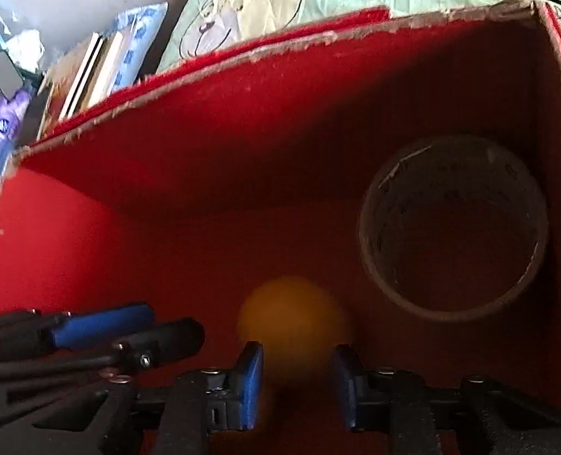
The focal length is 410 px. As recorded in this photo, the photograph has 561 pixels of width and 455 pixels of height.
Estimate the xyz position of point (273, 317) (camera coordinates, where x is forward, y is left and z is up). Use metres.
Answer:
(0.166, 0.003, -0.037)

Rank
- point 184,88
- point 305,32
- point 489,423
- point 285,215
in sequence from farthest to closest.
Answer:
point 285,215
point 184,88
point 305,32
point 489,423

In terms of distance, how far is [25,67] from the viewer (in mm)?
617

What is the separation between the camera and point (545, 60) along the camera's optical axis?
101mm

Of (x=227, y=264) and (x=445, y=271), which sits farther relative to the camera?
(x=227, y=264)

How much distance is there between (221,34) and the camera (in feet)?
1.285

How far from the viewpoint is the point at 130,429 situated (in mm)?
77

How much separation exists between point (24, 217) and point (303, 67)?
0.208 metres

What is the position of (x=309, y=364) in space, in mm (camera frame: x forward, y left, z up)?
(161, -12, -55)

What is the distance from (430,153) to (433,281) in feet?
0.229

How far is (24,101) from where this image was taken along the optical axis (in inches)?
24.72

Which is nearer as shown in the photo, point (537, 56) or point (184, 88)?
point (537, 56)

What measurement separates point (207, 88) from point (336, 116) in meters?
0.057

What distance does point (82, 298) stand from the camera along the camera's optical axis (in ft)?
0.916

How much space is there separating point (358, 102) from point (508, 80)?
62 millimetres

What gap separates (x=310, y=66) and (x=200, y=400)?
120 millimetres

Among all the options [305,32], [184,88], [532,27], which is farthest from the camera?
[184,88]

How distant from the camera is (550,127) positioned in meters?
0.116

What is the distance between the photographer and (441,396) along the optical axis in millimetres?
84

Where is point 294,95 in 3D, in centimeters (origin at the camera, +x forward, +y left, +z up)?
(16.5, -0.5, 5.4)

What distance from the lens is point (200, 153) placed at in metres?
0.217

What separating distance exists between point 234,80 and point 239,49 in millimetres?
14

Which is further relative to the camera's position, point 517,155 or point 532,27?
point 517,155
